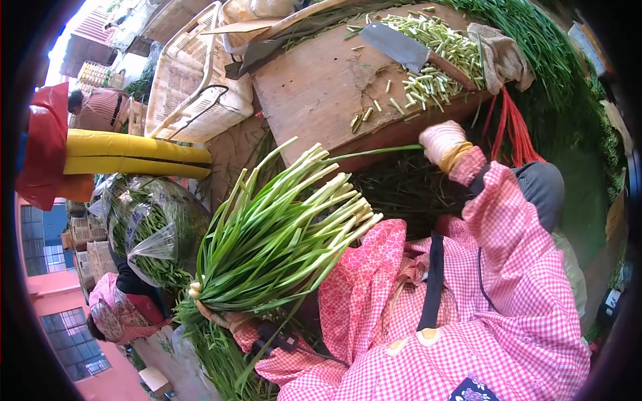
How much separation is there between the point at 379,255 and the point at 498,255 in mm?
224

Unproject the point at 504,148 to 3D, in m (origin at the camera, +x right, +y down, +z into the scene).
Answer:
(0.568, -0.170, 0.464)

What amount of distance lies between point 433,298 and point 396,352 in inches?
4.79

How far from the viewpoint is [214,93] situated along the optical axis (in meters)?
0.573

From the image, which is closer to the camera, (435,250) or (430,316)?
(430,316)

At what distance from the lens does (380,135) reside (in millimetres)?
430

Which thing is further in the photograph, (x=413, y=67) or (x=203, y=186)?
(x=203, y=186)

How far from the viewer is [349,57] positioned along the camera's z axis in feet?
1.346

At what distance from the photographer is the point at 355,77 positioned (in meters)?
0.405

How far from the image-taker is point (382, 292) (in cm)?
30.7

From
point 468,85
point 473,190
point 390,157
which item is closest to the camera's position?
point 473,190

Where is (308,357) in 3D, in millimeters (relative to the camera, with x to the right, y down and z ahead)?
(-34, 282, 290)

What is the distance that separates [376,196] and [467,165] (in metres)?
0.393

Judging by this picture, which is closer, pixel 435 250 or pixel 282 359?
pixel 282 359

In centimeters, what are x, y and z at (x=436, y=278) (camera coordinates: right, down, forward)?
(18.2, 13.0, 29.3)

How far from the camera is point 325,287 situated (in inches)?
12.92

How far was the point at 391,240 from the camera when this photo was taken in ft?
1.337

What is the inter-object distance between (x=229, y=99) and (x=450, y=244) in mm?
837

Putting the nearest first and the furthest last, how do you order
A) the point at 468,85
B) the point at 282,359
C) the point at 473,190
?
the point at 473,190 → the point at 282,359 → the point at 468,85

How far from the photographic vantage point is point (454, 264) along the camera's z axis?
1.010 feet

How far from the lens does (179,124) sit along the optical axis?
0.628 metres

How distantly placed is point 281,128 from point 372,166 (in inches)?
13.42

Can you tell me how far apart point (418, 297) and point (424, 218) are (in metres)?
0.355
